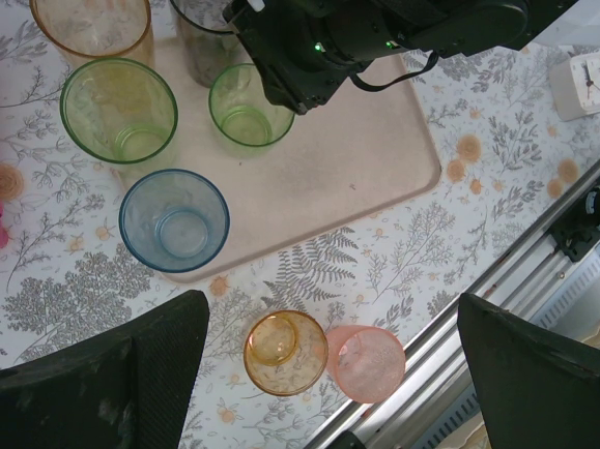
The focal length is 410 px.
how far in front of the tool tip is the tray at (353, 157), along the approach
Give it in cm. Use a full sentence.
Looking down the gripper's axis, the fingertips are behind the tray at (353, 157) by 34.2 cm.

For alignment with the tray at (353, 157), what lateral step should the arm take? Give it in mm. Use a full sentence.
The lateral move that lines the hand up with the tray at (353, 157) is 28 mm right.

